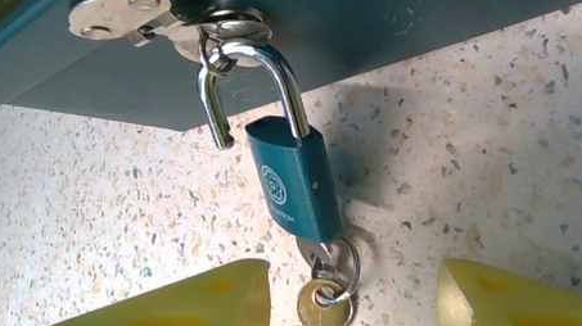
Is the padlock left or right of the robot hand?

left

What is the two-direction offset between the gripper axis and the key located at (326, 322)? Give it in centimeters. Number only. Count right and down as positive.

-0.6, 3.0

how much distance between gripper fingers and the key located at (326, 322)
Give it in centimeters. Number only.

3.4

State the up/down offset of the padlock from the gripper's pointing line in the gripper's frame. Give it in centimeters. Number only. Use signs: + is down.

-1.5

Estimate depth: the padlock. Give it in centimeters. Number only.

10.6

